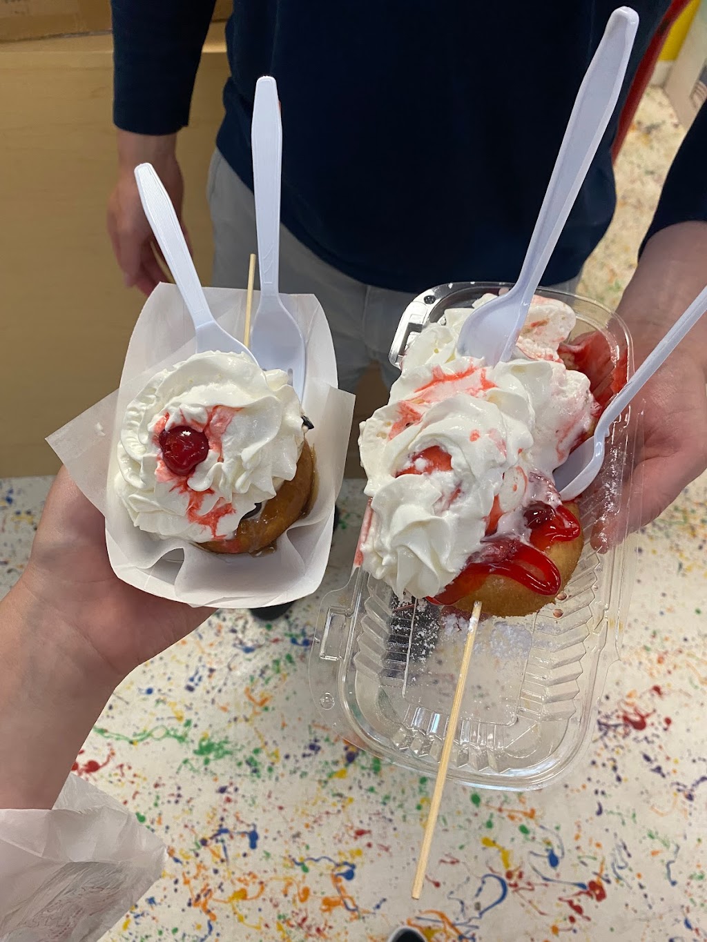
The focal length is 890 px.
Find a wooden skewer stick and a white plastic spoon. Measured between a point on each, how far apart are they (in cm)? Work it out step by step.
Wooden skewer stick: at (446, 755), depth: about 33.4 cm
White plastic spoon: at (561, 190), depth: about 33.6 cm
Difference across the image: about 21.6 cm
Depth difference = 33.6 - 33.4 = 0.2 cm
Distance = sqrt(difference across the image^2 + depth difference^2) = sqrt(21.6^2 + 0.2^2) = 21.6 cm
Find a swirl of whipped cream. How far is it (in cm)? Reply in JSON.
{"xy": [467, 448], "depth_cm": 34.7}
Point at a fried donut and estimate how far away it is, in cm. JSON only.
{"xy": [514, 590], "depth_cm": 36.2}
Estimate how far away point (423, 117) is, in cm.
41.6
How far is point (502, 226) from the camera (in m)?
0.467
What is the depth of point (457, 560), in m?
0.355
